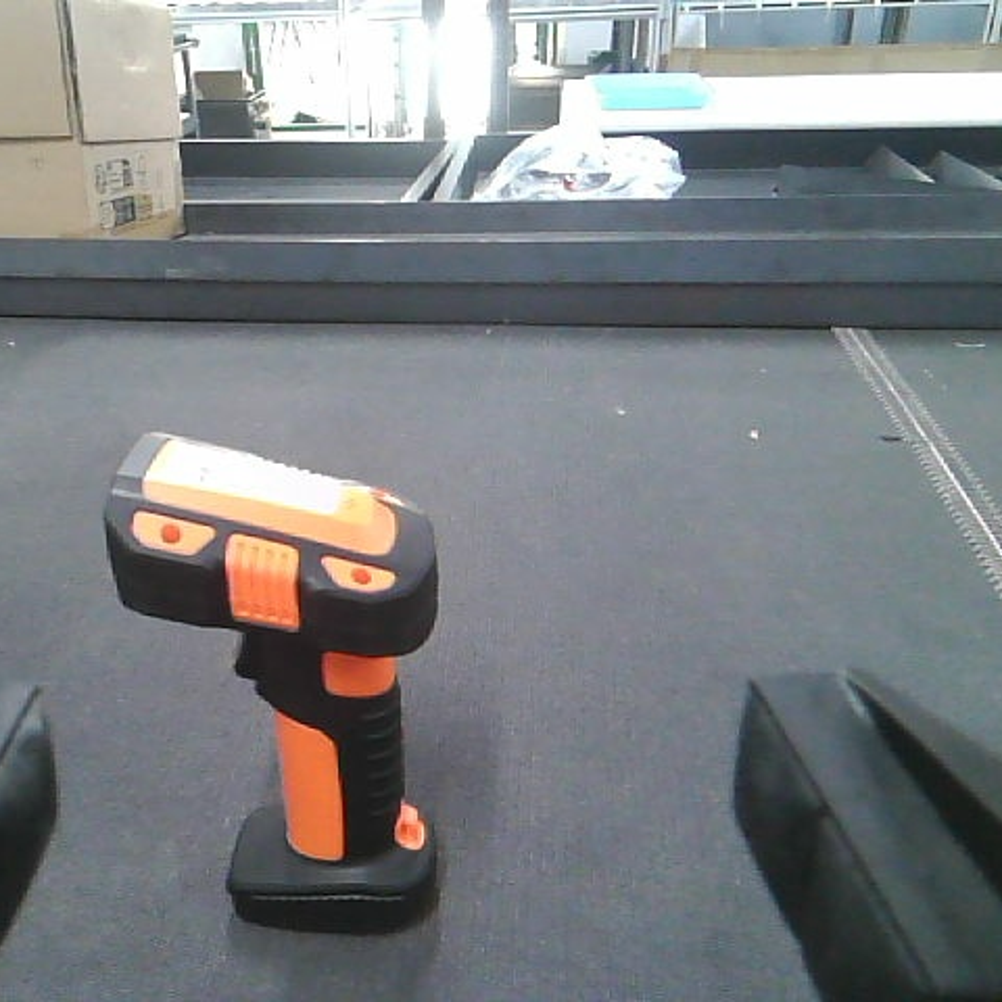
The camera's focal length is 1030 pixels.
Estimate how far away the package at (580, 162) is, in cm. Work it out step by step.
Actual size ~ 27.1 cm
Opposite edges: (499, 162), (679, 162)
Size in pixels = 679 - 499 = 180 px
Depth = focal length * actual size / size in pixels = 1030 * 27.1 / 180 = 155.1 cm
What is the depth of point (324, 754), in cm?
35.2
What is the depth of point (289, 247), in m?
0.921
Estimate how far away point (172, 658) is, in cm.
53.5
